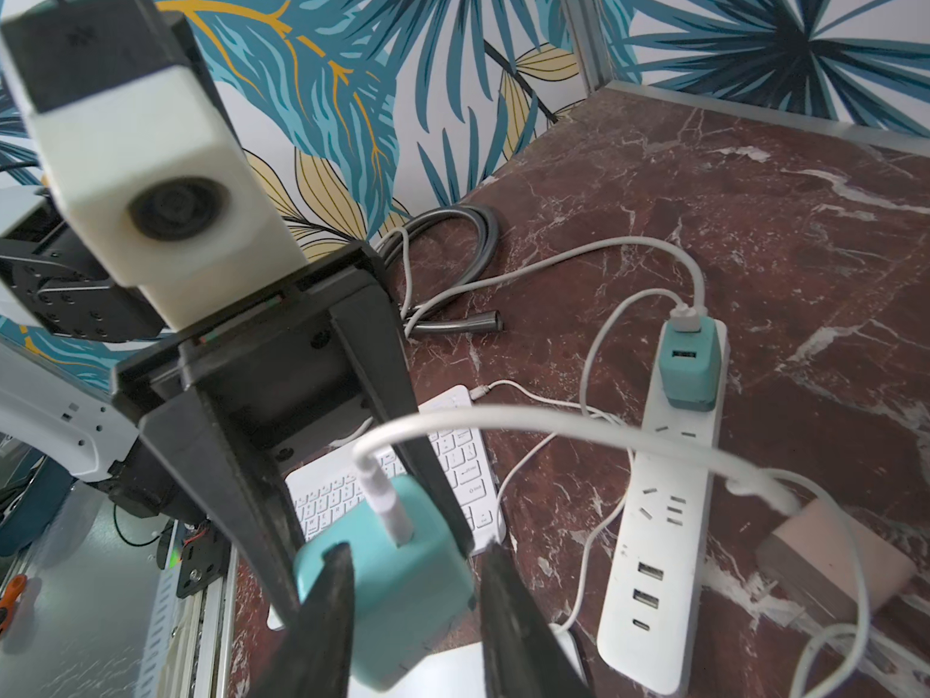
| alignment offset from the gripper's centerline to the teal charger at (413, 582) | left 0.1 centimetres, down 0.8 centimetres |
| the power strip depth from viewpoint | 21.8 centimetres |
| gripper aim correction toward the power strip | right 12.4 centimetres, down 14.6 centimetres |
